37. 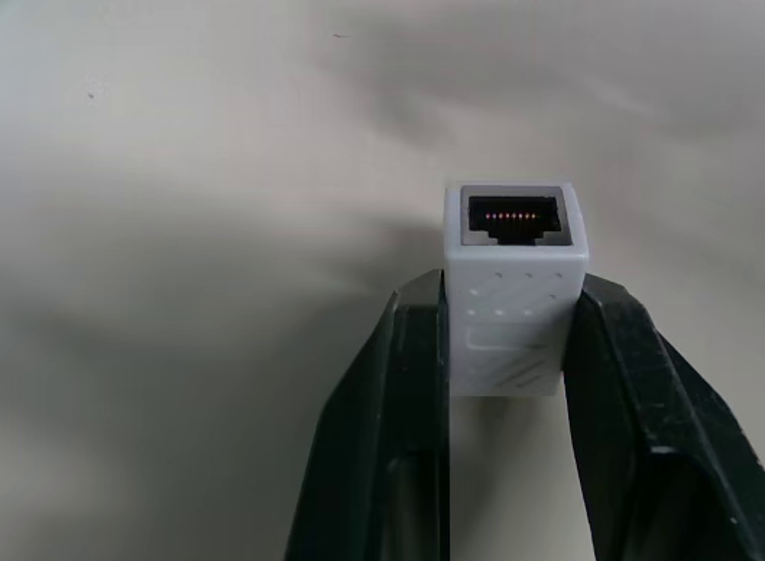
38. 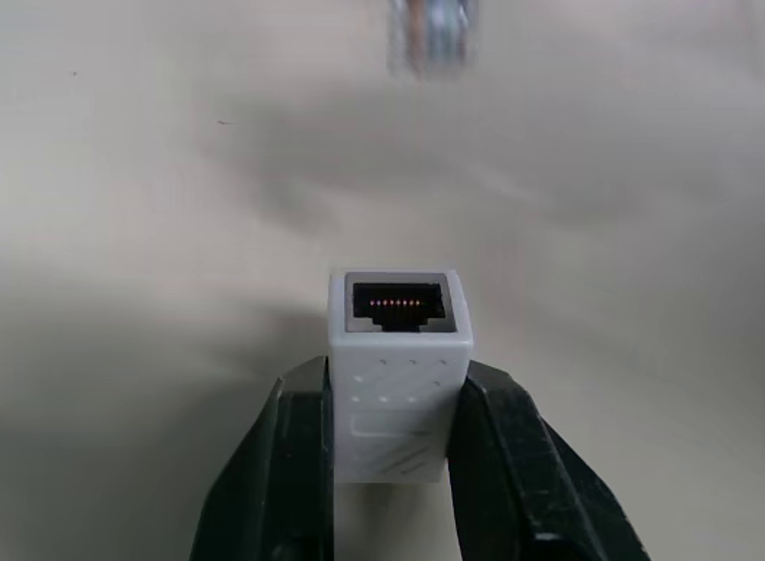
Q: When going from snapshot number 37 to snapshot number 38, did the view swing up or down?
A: up
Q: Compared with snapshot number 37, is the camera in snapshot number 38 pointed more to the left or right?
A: right
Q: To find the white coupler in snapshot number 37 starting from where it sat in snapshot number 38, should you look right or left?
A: right
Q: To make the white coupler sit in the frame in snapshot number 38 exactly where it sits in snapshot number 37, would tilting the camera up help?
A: no
